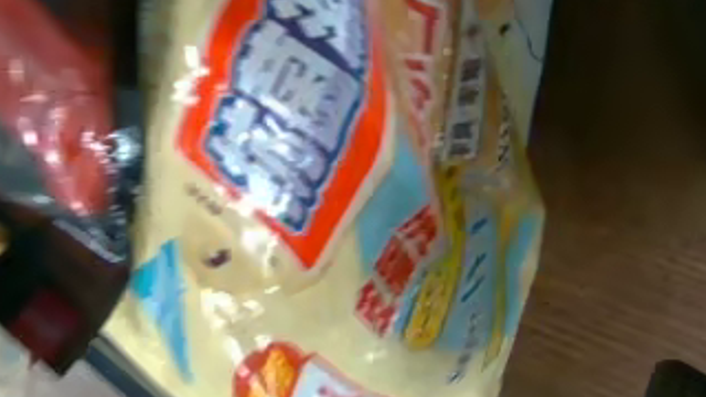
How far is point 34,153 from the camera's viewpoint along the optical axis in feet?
0.505

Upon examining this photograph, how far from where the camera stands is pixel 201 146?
13.9 centimetres

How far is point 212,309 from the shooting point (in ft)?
0.467

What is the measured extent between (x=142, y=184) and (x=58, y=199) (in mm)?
22

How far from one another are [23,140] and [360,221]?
0.084 meters

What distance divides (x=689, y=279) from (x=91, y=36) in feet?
0.414

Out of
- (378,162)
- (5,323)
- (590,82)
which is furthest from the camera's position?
(5,323)

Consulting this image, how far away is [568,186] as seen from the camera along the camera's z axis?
0.477 ft

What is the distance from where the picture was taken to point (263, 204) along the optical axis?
131mm

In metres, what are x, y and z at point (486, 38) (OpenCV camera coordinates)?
(0.019, -0.024, 0.105)

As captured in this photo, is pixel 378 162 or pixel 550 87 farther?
pixel 550 87

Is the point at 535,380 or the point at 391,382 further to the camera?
the point at 535,380

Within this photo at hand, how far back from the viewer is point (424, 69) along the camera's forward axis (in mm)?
97

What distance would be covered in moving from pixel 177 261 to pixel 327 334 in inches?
1.67

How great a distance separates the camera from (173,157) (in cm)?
14.4

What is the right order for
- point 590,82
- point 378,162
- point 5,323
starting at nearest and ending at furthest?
point 378,162 < point 590,82 < point 5,323

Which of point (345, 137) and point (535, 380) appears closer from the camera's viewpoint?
point (345, 137)

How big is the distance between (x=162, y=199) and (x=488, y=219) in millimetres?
71

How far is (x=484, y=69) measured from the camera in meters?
0.105

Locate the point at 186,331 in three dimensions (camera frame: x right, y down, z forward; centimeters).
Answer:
(-3.5, 2.8, 15.0)

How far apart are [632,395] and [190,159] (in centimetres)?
9.8

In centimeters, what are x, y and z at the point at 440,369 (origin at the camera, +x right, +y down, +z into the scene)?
(1.3, 2.7, 11.8)

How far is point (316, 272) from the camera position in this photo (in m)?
0.124
